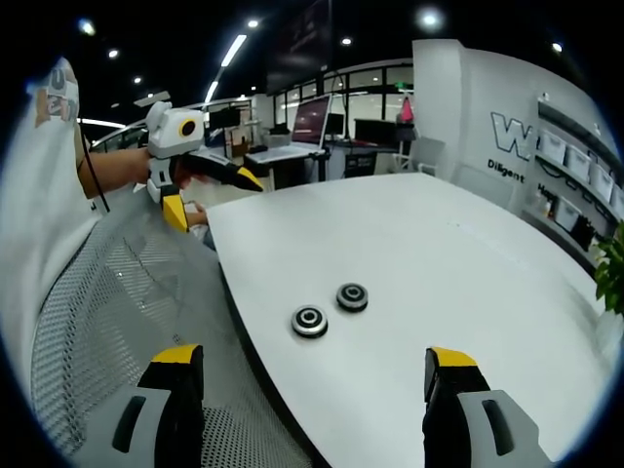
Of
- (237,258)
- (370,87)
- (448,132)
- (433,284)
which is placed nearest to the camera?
(433,284)

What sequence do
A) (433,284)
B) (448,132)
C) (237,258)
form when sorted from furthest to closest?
(448,132) → (237,258) → (433,284)

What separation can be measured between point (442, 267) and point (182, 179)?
47.9 centimetres

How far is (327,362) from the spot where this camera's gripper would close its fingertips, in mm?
104

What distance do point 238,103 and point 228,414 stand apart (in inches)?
209.68

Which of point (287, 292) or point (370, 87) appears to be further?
point (370, 87)

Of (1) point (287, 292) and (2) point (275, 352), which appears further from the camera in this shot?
(1) point (287, 292)

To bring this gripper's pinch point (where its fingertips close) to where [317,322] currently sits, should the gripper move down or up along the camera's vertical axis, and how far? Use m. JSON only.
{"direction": "down", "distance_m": 0.026}

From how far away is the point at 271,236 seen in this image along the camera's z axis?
16.67 inches

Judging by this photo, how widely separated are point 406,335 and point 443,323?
0.067 m

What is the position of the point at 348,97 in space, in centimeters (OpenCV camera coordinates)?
(65.6, -290.1, 321.2)

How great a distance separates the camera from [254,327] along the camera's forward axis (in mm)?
241

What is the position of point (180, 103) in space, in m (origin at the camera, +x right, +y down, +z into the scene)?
(-2.869, -3.072, 2.909)

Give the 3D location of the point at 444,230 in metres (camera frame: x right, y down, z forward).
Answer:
(0.341, -0.044, 0.467)

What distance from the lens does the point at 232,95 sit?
11.475ft

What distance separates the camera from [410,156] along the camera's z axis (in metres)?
2.125

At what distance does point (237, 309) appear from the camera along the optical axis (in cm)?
26.7

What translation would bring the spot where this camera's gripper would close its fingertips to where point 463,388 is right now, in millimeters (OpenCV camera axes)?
(58, -3, -72)

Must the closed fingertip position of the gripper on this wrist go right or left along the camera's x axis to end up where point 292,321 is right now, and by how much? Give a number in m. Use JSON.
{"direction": "left", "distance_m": 0.030}

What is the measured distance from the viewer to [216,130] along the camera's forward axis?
9.341 feet

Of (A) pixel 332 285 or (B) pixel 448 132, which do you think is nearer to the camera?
(A) pixel 332 285

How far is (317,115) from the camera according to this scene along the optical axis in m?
0.704

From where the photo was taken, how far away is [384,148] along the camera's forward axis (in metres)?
2.075

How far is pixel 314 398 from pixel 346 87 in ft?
14.481

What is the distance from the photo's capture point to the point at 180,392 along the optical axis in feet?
0.172

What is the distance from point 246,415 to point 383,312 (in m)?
0.217

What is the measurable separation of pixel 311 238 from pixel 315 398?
0.990ft
